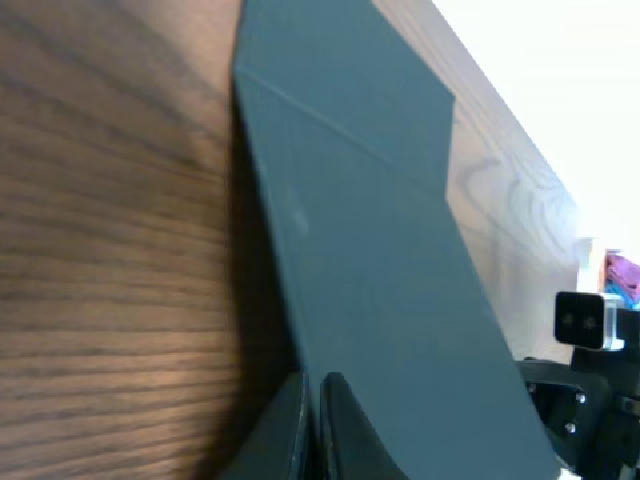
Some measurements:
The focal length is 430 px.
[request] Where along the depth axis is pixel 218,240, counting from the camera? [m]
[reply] 0.157 metres
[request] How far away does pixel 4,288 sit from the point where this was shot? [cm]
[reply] 10.4 centimetres
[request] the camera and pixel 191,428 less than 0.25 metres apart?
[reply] yes
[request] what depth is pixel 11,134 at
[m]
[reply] 0.105 metres
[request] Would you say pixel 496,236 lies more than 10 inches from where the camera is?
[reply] yes
